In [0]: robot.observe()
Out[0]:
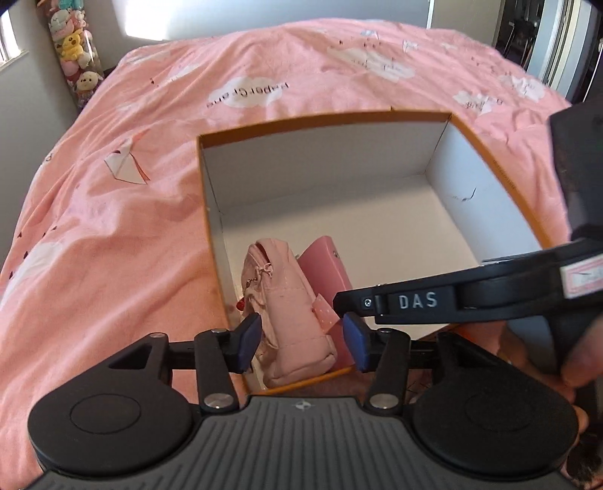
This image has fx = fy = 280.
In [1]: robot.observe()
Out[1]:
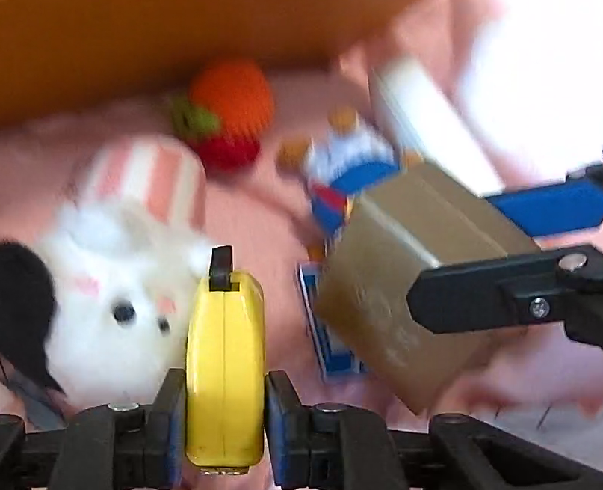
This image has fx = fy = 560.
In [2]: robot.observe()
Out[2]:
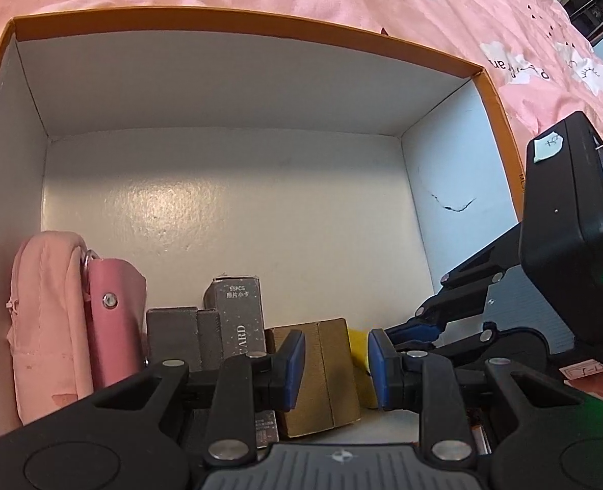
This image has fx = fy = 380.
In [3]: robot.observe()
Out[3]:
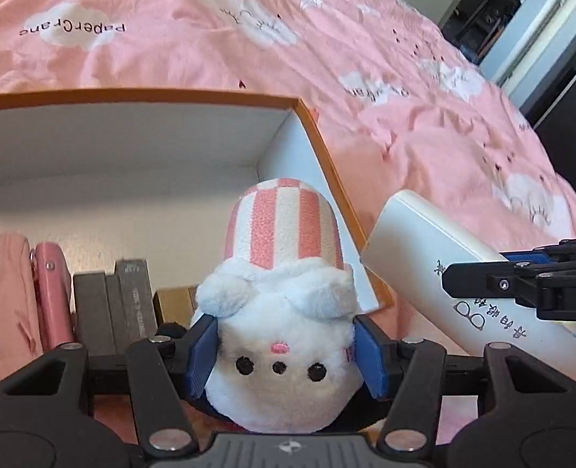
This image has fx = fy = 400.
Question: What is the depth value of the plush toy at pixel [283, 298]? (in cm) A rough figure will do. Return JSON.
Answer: {"answer_cm": 14}

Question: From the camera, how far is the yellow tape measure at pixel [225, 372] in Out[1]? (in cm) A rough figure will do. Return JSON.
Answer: {"answer_cm": 13}

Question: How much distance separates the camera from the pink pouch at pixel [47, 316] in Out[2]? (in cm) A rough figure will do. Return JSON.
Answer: {"answer_cm": 13}

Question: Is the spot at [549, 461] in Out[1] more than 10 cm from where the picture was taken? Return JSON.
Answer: {"answer": false}

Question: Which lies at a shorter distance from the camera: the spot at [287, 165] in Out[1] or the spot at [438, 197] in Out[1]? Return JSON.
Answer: {"answer": "spot at [438, 197] in Out[1]"}

